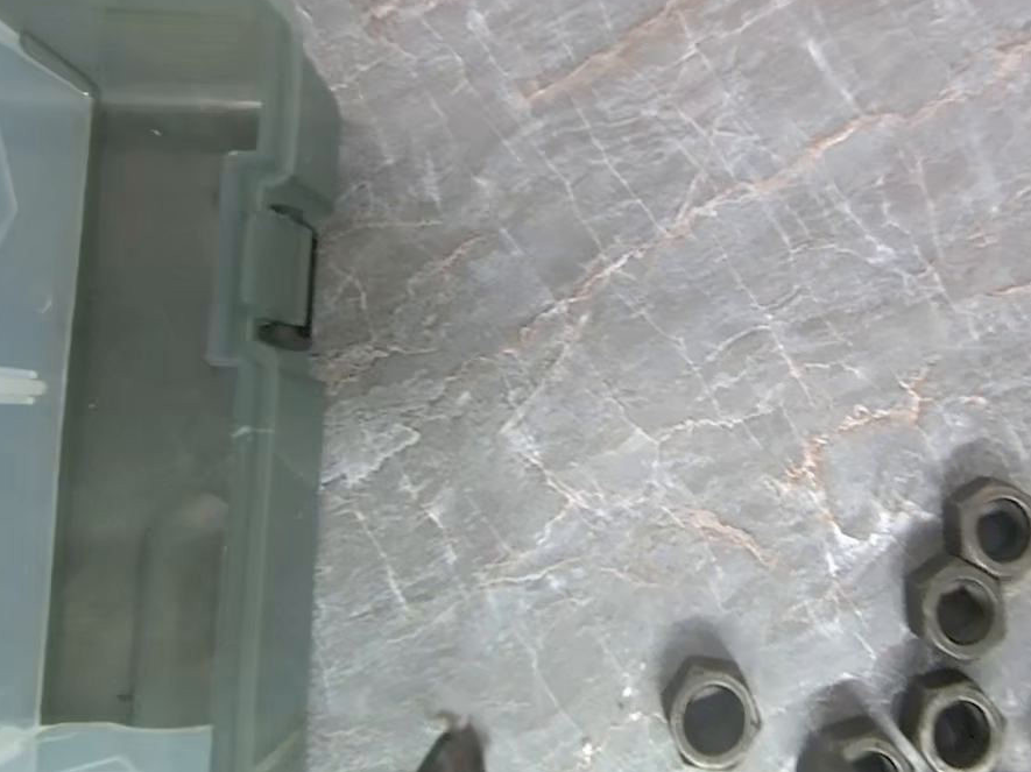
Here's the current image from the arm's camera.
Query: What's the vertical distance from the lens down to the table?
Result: 7.6 inches
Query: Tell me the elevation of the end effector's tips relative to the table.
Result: 3.7 inches
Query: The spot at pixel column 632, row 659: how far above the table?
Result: 0.0 inches
